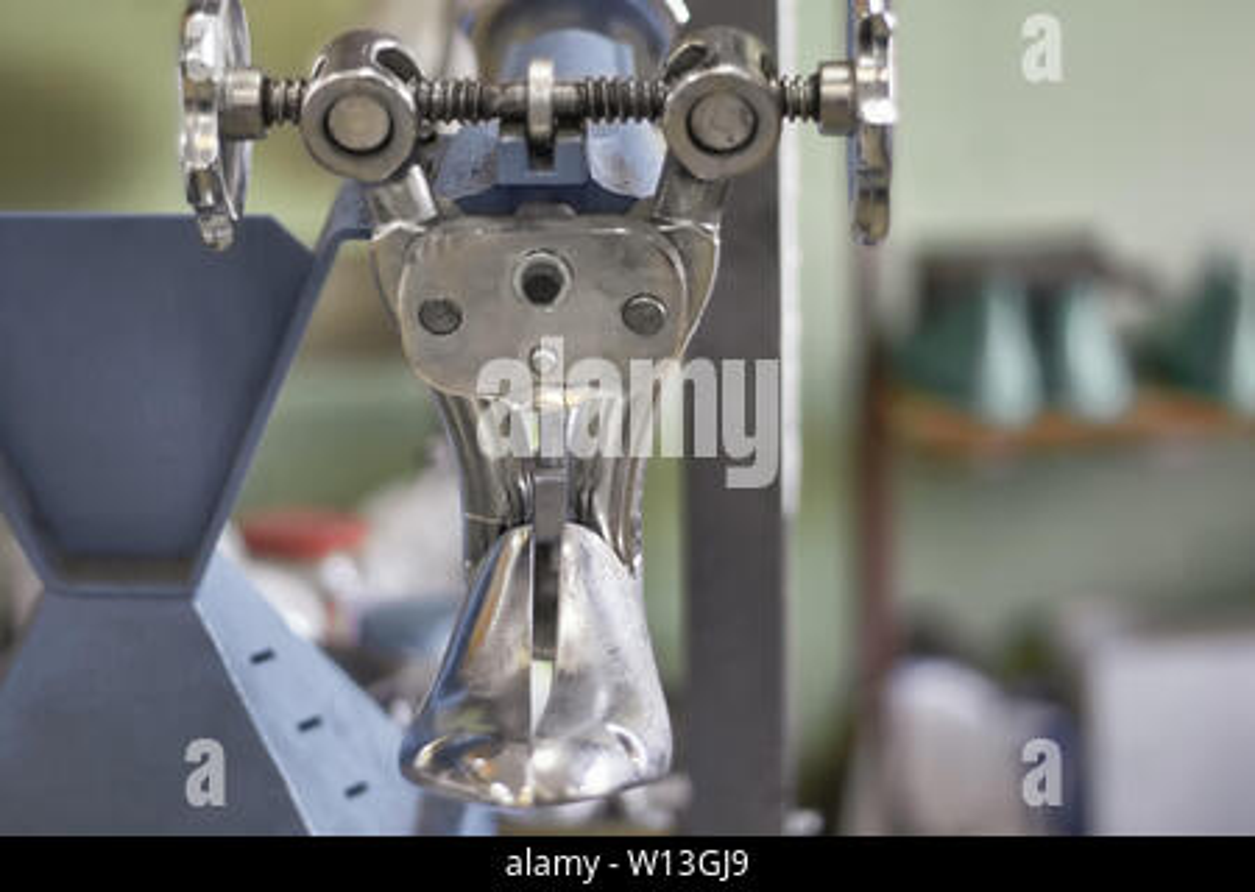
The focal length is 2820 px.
The length of the screw at 561,98 is about 19.0 cm.
Between the chrome metal part at 542,294 and the screw at 561,98, the distance is 6.8 cm.
The z-distance from the camera to the screw at 561,98 is 97.7 cm.
